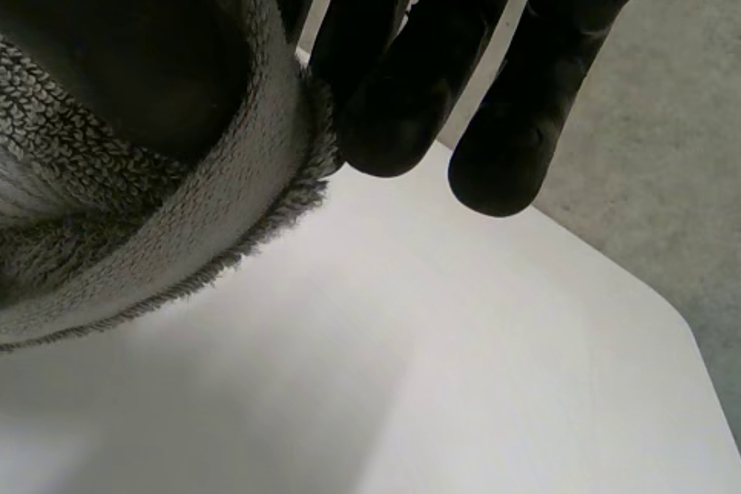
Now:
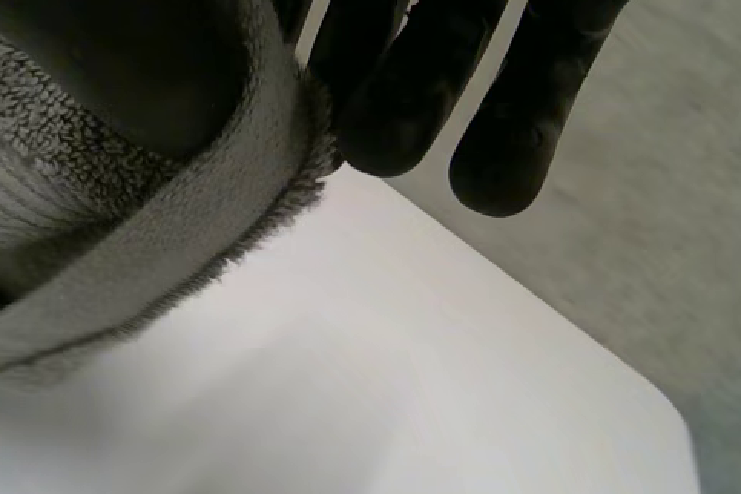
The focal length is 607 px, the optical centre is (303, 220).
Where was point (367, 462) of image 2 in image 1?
[389, 342]
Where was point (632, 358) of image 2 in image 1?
[631, 263]
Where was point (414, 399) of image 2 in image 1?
[429, 286]
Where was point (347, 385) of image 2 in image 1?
[358, 270]
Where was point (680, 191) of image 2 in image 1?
[680, 81]
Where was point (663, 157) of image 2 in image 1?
[662, 46]
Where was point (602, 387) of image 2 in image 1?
[607, 288]
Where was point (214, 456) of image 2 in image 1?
[221, 329]
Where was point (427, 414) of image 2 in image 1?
[444, 301]
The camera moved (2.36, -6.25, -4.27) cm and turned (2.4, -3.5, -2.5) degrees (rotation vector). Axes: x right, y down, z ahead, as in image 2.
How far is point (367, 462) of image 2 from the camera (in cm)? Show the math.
Match in image 1: (389, 342)
Lens distortion: small
With the camera's turn undone = (389, 342) rotated by (-2.4, 3.5, 2.5) degrees = (422, 375)
Parallax in y = 375 - 462 = -87 px
Pixels from centre = 375 - 220 = 155 px
Depth = (focal length × move down - pixels from centre × move ahead) / parallax = (607 × (-6.25) - 155 × (-4.27)) / (-87) = (-3793.75 - (-661.85)) / (-87) = -3131.9 / (-87) = 36.0 cm
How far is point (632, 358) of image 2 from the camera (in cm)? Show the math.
Match in image 1: (631, 263)
Lens distortion: small
With the camera's turn undone = (631, 263) rotated by (-2.4, 3.5, 2.5) degrees = (679, 306)
Parallax in y = 306 - 358 = -52 px
Pixels from centre = 306 - 220 = 86 px
Depth = (focal length × move down - pixels from centre × move ahead) / parallax = (607 × (-6.25) - 86 × (-4.27)) / (-52) = (-3793.75 - (-367.22)) / (-52) = -3426.53 / (-52) = 65.9 cm
